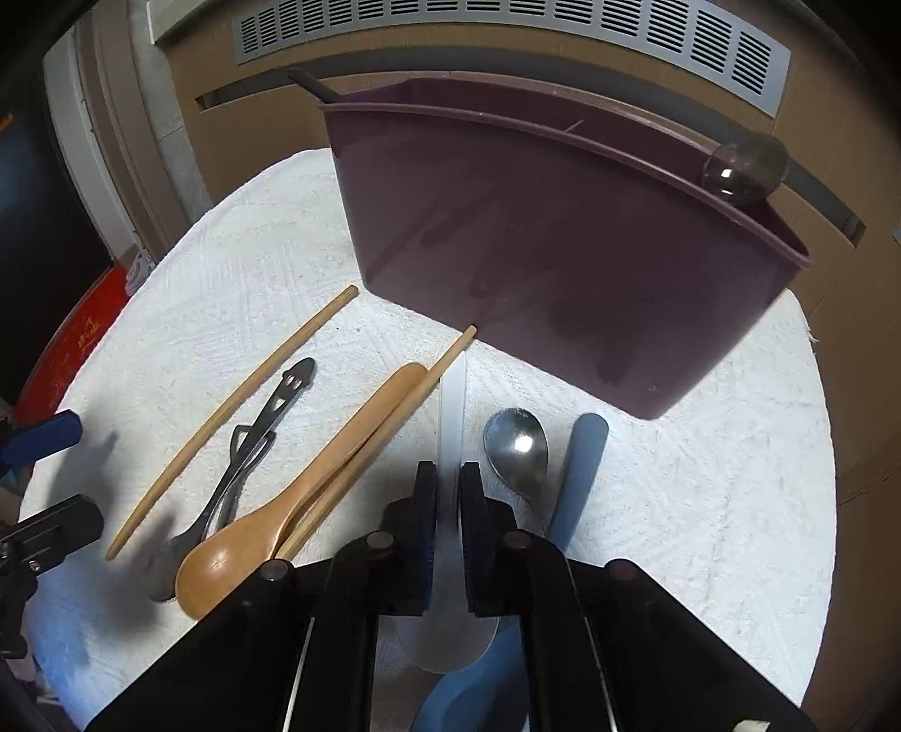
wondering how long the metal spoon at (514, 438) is around 4.1 centimeters
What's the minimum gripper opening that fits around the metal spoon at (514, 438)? around 2.3 centimeters
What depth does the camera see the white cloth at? around 12.1 centimeters
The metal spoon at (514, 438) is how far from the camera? around 13.2 centimeters
